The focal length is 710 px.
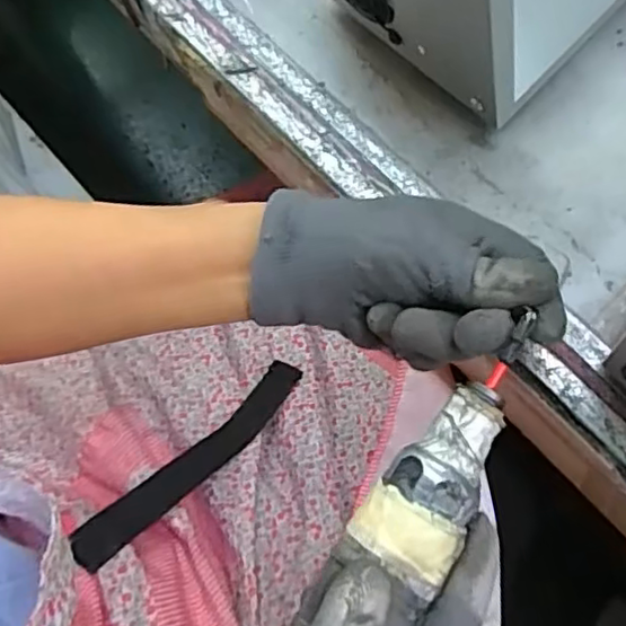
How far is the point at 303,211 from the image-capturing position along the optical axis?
1.038ft

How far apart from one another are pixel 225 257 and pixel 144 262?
1.39 inches

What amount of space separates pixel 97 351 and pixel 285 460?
0.155 metres

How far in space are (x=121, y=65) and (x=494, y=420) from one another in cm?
135.4

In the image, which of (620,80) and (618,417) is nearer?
(618,417)

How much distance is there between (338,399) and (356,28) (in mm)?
254

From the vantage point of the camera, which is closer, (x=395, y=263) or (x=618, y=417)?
(x=395, y=263)

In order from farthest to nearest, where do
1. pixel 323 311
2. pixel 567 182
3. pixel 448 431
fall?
pixel 567 182 > pixel 323 311 > pixel 448 431

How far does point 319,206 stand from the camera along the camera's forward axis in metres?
0.318

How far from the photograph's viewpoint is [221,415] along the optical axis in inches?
19.35

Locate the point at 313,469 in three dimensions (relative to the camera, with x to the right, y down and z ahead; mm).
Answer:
(3, 93, 449)

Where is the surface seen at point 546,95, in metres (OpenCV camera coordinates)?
(0.143, -0.134, 0.407)

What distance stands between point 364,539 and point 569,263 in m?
0.189

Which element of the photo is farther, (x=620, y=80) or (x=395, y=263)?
(x=620, y=80)

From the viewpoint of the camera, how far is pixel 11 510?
285mm

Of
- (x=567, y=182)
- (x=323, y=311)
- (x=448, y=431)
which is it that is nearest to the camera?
(x=448, y=431)

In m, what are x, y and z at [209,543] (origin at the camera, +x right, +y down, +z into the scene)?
(-0.058, 0.134, 0.454)

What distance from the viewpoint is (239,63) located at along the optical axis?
1.477 ft

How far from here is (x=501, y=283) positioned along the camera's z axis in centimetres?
29.8

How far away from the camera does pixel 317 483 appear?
44.3cm

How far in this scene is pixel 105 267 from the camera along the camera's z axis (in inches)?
13.14

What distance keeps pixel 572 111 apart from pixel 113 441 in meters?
0.342

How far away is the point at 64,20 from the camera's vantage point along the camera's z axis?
1452 millimetres
